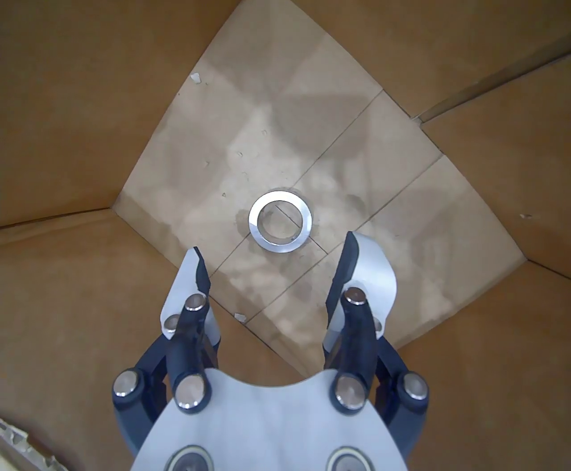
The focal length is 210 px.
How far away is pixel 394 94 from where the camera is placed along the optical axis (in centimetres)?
14.3

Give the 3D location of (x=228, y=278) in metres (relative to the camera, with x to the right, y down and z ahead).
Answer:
(-0.050, 0.043, 0.207)

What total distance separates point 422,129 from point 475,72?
0.209 ft

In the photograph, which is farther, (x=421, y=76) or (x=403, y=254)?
(x=403, y=254)

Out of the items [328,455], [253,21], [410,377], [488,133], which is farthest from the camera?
[253,21]

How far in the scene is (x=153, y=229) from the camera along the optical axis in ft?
0.666

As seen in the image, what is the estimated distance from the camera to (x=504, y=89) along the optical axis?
3.24 inches

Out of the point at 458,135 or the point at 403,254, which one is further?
the point at 403,254

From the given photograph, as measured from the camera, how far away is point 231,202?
0.607ft

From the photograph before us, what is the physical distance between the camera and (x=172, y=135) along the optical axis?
6.87 inches

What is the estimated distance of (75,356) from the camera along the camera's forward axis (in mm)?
120

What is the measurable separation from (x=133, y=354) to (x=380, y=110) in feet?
0.793

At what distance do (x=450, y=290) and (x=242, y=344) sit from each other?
0.191 meters

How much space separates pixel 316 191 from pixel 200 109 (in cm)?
11.2

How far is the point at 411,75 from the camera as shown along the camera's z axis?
118mm

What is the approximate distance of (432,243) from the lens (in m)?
0.172

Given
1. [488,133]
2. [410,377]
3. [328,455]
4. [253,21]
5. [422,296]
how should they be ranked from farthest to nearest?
[422,296] → [253,21] → [488,133] → [410,377] → [328,455]

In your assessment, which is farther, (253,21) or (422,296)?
(422,296)

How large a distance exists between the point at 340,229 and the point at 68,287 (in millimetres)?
201

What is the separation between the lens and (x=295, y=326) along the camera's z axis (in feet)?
0.700

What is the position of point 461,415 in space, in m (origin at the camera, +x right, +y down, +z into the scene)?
(0.131, 0.130, 0.144)

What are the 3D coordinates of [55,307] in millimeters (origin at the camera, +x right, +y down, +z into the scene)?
(-141, 45, 128)

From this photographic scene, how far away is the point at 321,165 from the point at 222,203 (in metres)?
0.088
